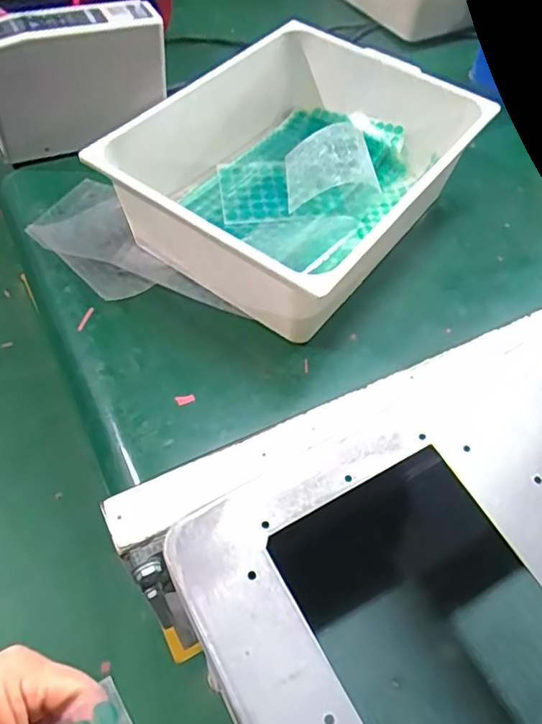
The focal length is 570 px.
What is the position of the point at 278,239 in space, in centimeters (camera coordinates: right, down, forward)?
(0.8, -13.3, 61.3)

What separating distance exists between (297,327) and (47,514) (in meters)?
0.973

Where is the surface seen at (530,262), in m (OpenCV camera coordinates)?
(0.299, -0.115, 0.652)

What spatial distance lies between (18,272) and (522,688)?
1.465 metres

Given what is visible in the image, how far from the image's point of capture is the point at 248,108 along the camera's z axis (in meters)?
0.731

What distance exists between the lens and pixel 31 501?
130.3cm

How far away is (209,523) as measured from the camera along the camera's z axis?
0.333 m

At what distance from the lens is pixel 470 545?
472 mm

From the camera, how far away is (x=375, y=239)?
1.636 ft

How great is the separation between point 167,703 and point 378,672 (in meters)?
0.779

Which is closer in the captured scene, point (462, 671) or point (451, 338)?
point (462, 671)

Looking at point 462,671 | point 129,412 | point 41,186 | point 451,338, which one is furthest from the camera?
point 41,186

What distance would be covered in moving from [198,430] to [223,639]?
227mm

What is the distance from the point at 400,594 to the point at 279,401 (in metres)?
0.192

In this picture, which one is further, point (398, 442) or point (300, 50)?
point (300, 50)

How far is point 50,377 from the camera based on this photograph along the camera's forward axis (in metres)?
1.375

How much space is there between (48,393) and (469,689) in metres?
1.191

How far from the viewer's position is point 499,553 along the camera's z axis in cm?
47.1

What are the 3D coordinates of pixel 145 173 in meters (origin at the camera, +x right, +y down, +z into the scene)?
(-0.135, -0.202, 0.610)

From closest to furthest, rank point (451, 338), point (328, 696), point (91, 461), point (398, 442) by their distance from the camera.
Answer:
point (328, 696) < point (398, 442) < point (451, 338) < point (91, 461)

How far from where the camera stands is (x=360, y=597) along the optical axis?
1.448 ft

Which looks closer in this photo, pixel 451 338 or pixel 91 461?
pixel 451 338

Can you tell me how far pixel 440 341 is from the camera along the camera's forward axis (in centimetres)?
58.4
